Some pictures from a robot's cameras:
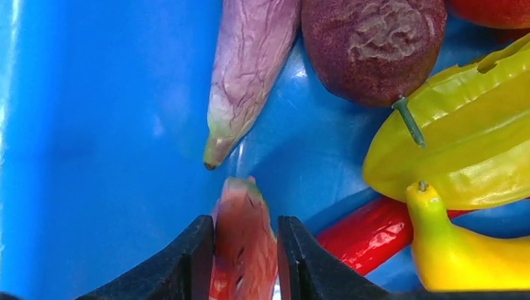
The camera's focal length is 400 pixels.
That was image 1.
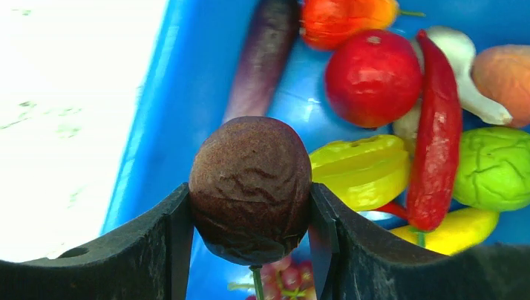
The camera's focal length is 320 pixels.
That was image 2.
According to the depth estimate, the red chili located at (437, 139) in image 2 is 22.9 centimeters from the camera.
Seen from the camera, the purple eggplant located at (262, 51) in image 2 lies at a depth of 25.8 centimeters.
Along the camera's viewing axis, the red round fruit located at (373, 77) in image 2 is 22.2 centimeters out.
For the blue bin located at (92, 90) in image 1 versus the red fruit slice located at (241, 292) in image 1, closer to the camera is the blue bin.
